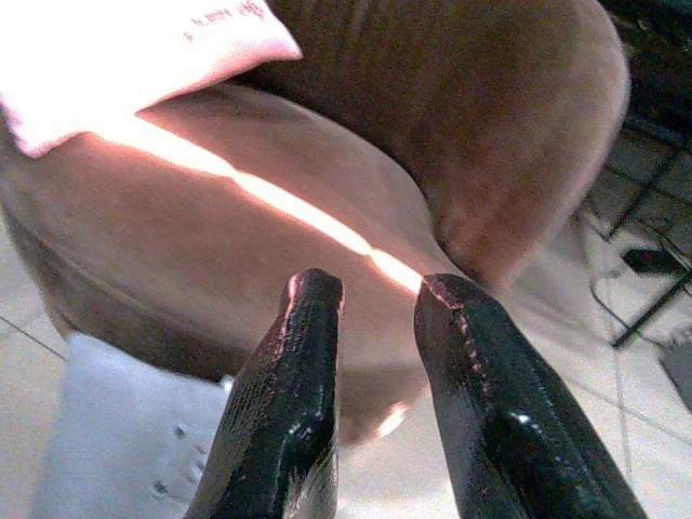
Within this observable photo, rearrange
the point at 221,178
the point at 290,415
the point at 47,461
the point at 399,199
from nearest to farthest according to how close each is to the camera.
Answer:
the point at 290,415
the point at 47,461
the point at 221,178
the point at 399,199

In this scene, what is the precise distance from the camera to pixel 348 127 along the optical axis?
82.1cm

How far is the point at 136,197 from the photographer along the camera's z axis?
48.1 centimetres

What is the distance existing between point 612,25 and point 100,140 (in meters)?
0.67

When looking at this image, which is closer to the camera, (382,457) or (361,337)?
(361,337)

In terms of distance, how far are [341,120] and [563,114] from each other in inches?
16.55

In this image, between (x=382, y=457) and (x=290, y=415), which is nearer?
(x=290, y=415)

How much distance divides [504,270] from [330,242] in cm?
23.0

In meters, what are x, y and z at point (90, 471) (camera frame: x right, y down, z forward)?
(-0.239, 0.205, 0.416)

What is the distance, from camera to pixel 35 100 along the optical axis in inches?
19.11

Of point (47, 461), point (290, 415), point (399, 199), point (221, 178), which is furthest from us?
point (399, 199)

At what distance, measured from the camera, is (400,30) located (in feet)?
2.36

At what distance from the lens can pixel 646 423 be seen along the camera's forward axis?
1000 millimetres

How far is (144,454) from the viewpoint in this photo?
42.0 centimetres

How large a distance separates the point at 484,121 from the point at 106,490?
0.59m

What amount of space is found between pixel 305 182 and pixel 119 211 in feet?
0.74

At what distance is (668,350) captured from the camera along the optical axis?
3.980 ft

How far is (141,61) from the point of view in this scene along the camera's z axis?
0.54 meters

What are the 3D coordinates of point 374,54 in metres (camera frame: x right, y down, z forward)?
(0.052, -0.338, 0.748)

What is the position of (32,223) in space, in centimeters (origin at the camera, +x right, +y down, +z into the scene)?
(-33.3, -3.3, 47.2)

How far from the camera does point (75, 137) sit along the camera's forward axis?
0.51 m

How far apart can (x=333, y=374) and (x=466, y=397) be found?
0.82 inches
